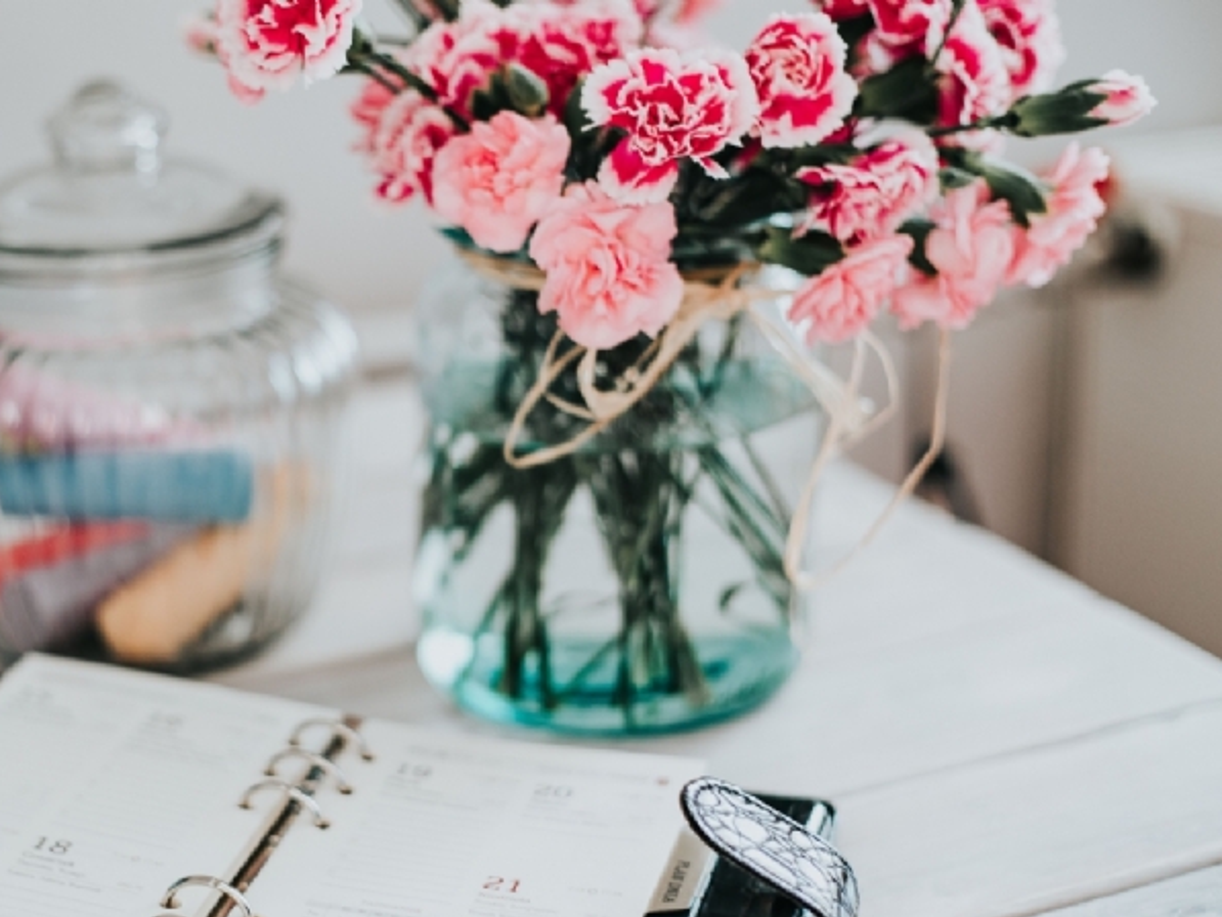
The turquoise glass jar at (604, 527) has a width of 0.126m.
